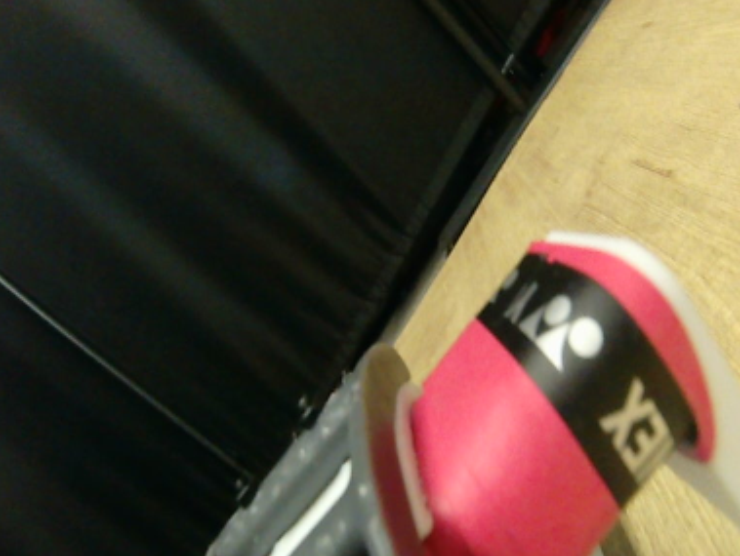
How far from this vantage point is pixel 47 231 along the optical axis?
2.225 feet

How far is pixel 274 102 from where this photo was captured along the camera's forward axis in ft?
2.196

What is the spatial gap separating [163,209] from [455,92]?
36.6 centimetres

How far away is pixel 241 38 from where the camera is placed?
0.651 metres

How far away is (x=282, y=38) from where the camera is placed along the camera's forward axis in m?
0.653

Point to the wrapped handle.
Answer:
[539,437]

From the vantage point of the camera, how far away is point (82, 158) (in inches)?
26.20

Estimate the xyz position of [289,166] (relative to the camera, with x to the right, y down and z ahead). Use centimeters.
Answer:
(-9.5, -13.0, 68.8)

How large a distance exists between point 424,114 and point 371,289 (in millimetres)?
216

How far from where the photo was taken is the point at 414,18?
2.143 feet

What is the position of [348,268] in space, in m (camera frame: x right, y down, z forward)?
(-0.027, -0.011, 0.713)

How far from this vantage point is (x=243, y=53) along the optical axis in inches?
25.76

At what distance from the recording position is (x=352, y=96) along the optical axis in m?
0.671

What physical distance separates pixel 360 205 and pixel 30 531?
1.692 feet

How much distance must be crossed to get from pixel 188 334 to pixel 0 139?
29.4 cm
